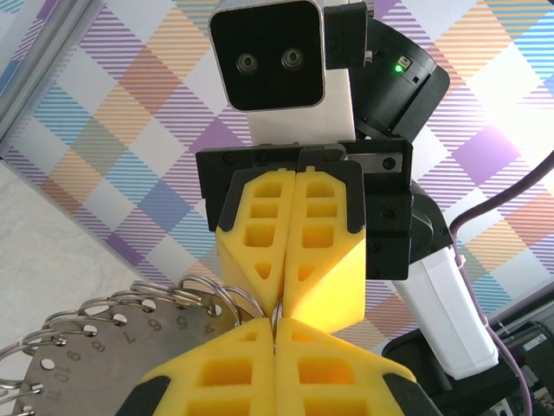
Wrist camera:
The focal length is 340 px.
Let me know the depth of the numbered metal tag seen at (113, 355).
Options: 123 mm | 172 mm | 243 mm | 87 mm
123 mm
Estimate the camera's range to the spot at pixel (265, 114).
Options: 306 mm | 168 mm | 51 mm | 93 mm
168 mm
The spot at pixel (444, 55) is how far from the camera?
Options: 563 mm | 272 mm | 392 mm
563 mm
Say the depth of the spot at pixel (168, 139).
Options: 1262 mm | 2390 mm | 4527 mm | 666 mm
666 mm
Compute the depth of the spot at pixel (305, 149) in camera coordinates.
Options: 323 mm | 148 mm | 1539 mm | 705 mm
148 mm
From the camera, how far is the spot at pixel (250, 289)?
Options: 192 mm | 101 mm
101 mm
Tell me how far it is between the spot at pixel (446, 150) and the numbered metal tag seen at (113, 355).
Options: 337 mm | 646 mm
646 mm
Determine the additional camera distance of the spot at pixel (446, 150) over the spot at pixel (108, 402).
Options: 111 mm | 498 mm | 235 mm | 1058 mm
498 mm
